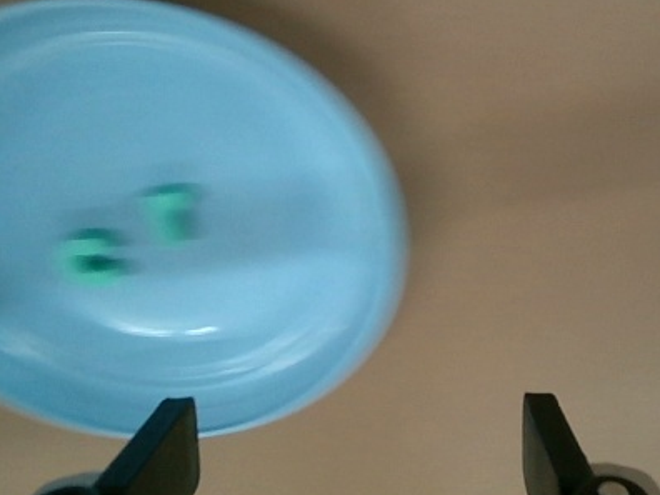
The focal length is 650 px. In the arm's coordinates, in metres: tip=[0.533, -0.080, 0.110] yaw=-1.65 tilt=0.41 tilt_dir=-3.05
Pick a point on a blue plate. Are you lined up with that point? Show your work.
Blue plate: at (129, 209)
Where the gripper would land: (356, 203)
Gap right in the picture ≈ -0.092 m
Gap up in the picture ≈ -0.001 m
Picture right, in the arm's axes = (cos(yaw), sin(yaw)) = (cos(-1.65), sin(-1.65)) = (-0.079, -0.997)
Picture up, in the arm's axes = (-sin(yaw), cos(yaw)) = (0.997, -0.079)
Move = gap right · picture right + gap up · picture up = -0.092 · (-0.079, -0.997) + (-0.001) · (0.997, -0.079) = (0.006, 0.092) m
Target = tip + move = (0.533, -0.080) + (0.006, 0.092) = (0.539, 0.012) m
Distance to move = √(0.006² + 0.092²) = 0.092 m
Lined up (within 0.02 m)? 0.092 ≥ 0.02, so no
